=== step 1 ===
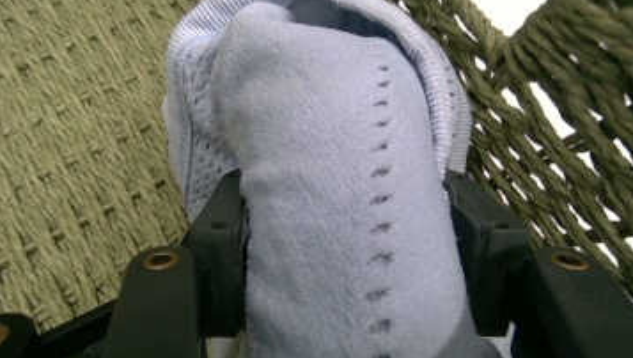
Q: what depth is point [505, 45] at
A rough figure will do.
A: ~0.11 m
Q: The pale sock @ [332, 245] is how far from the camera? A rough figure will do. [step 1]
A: ~0.07 m
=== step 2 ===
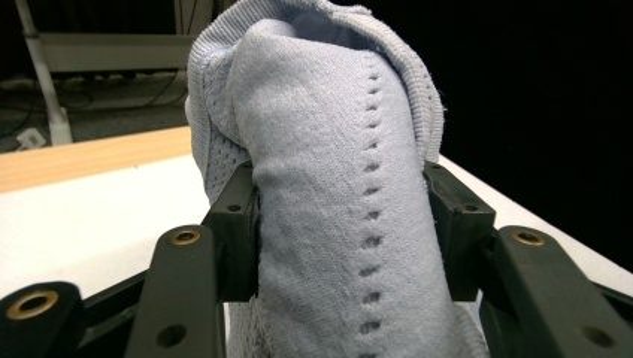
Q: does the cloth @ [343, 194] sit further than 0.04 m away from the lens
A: yes
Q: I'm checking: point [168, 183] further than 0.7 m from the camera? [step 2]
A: no
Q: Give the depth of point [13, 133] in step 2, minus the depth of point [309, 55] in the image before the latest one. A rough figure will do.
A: 1.18 m
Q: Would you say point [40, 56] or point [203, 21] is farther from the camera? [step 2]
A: point [203, 21]
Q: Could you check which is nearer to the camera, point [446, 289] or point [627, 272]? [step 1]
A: point [446, 289]
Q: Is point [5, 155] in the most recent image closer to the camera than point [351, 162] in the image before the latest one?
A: no
